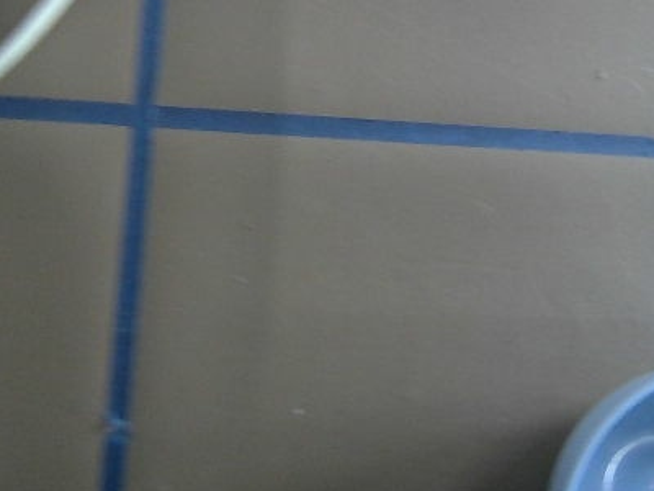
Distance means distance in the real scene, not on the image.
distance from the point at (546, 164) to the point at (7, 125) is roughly 0.239 metres
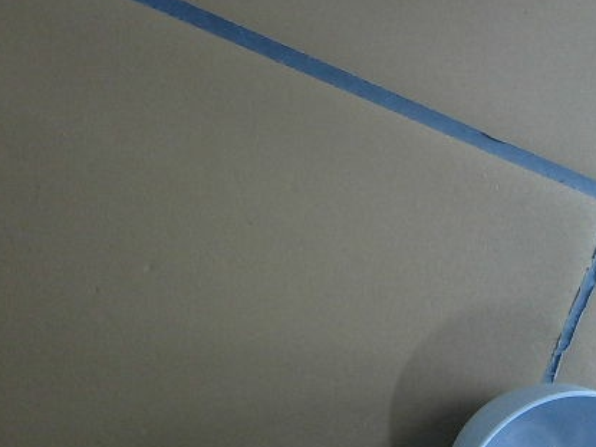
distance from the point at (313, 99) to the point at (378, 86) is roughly 0.038 metres
